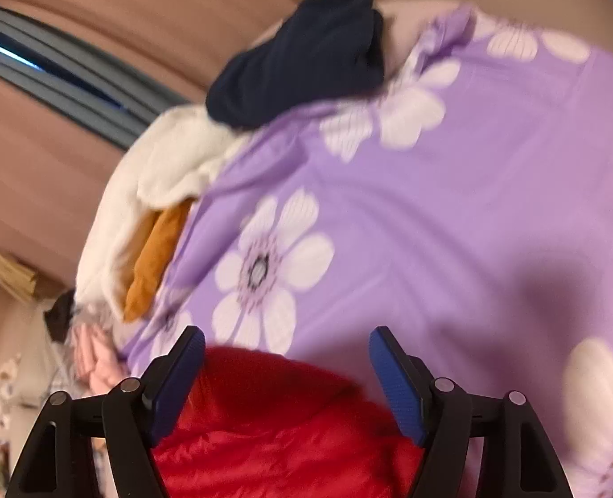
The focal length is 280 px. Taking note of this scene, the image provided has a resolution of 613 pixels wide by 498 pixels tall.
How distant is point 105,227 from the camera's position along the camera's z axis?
0.470 m

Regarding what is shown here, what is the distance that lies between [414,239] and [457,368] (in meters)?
0.109

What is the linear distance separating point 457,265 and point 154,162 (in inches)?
20.76

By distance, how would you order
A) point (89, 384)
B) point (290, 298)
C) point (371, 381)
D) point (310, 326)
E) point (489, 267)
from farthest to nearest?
point (89, 384) > point (290, 298) > point (310, 326) > point (371, 381) > point (489, 267)

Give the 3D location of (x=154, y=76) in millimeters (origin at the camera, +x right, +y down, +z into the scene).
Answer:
(-603, -712, 831)

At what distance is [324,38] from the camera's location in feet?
0.919

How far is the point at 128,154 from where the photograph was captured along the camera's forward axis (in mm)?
496

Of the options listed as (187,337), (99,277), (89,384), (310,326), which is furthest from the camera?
(89,384)

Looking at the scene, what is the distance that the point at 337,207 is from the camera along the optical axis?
0.995 feet

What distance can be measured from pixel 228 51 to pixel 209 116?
729 millimetres

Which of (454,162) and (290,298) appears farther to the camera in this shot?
(290,298)

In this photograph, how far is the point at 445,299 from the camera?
0.174m

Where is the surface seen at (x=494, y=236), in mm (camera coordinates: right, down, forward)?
(137, -10, 166)

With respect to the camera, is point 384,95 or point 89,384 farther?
point 89,384

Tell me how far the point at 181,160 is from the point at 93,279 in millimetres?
347

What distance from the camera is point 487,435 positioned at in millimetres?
57

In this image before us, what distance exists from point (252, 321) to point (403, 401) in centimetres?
27.9

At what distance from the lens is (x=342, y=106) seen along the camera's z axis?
0.328 meters

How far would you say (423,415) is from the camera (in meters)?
0.061

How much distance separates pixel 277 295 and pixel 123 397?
10.26 inches

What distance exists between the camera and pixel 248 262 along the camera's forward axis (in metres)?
0.394

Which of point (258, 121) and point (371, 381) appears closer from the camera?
point (371, 381)

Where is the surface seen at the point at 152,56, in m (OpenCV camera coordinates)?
(-0.611, -0.800, 0.789)
